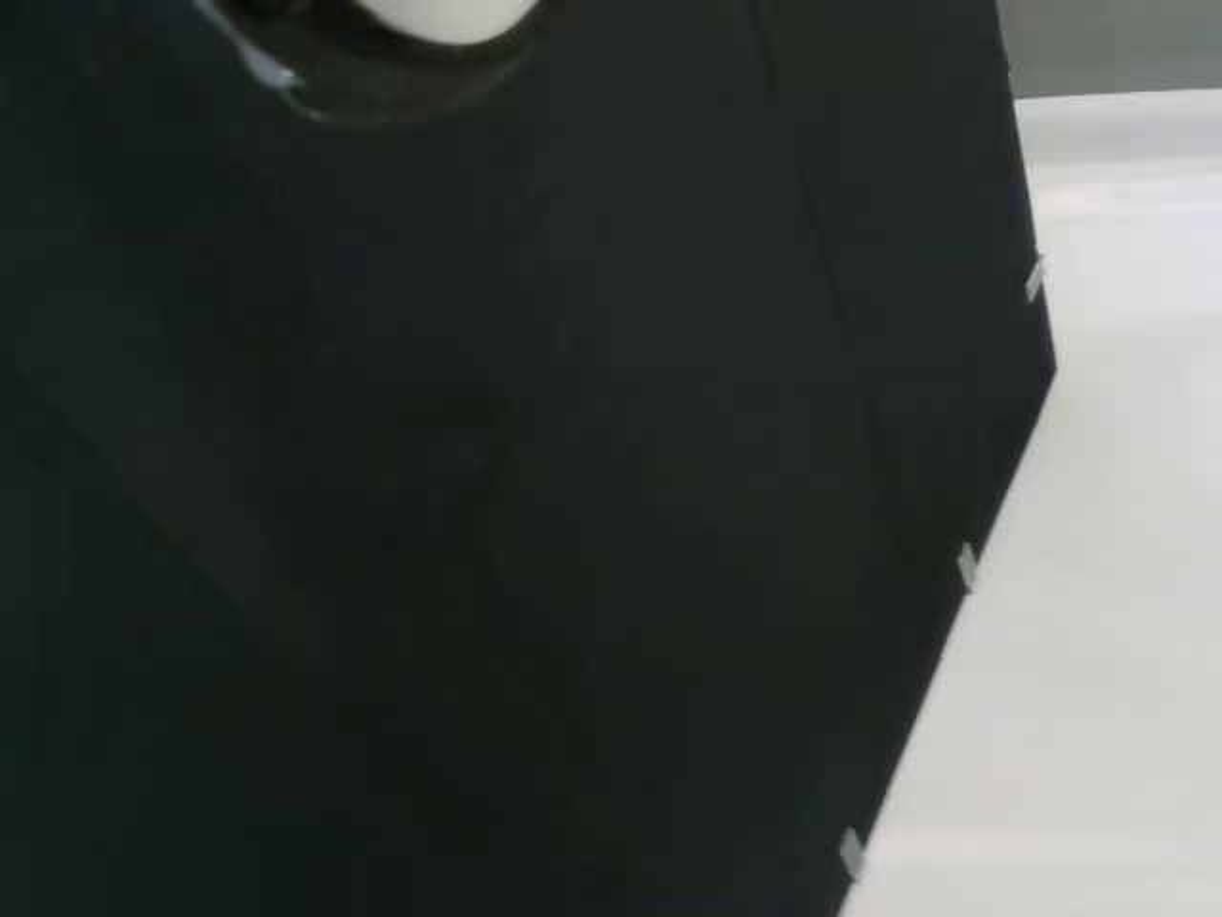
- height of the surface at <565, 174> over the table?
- 0cm
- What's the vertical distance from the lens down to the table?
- 32cm
